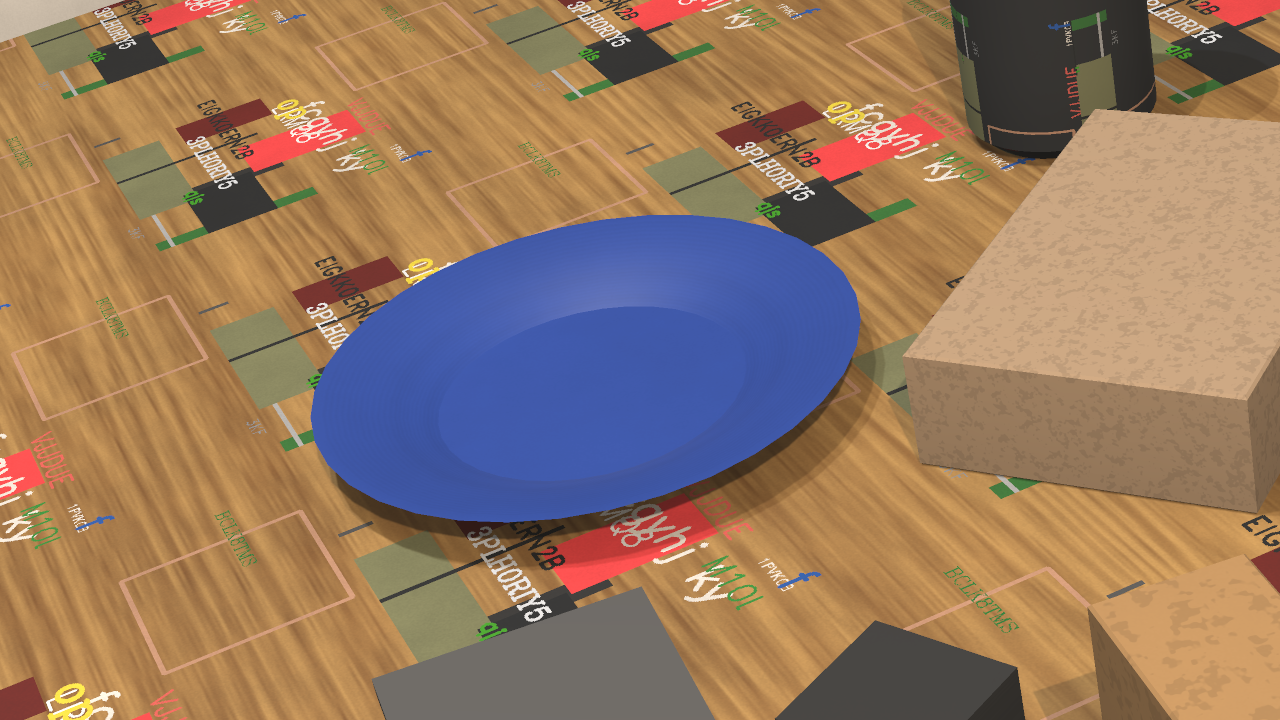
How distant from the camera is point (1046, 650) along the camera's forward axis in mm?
697

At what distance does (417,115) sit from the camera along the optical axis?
41.16 inches

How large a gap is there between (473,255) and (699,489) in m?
0.154

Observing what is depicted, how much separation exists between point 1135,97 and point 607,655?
30.8 centimetres

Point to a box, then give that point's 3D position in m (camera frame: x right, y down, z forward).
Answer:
(1121, 321), at (0.134, -0.011, 0.751)

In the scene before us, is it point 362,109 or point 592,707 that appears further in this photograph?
point 362,109

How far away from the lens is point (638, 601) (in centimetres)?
73.8

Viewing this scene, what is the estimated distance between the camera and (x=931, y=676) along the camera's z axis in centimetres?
63.2

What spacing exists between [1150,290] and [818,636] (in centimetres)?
14.1

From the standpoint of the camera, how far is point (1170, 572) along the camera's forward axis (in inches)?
28.12

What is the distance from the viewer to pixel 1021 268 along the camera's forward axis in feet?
2.578

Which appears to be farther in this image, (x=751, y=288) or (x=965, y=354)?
(x=751, y=288)

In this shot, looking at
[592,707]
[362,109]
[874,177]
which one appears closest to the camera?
[592,707]

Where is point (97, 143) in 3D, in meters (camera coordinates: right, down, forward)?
(-0.218, -0.087, 1.081)

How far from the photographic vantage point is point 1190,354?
2.397 feet

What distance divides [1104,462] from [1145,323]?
0.133ft

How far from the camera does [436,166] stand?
100.5 cm

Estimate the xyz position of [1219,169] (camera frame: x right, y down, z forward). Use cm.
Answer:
(17.5, -5.8, 81.3)
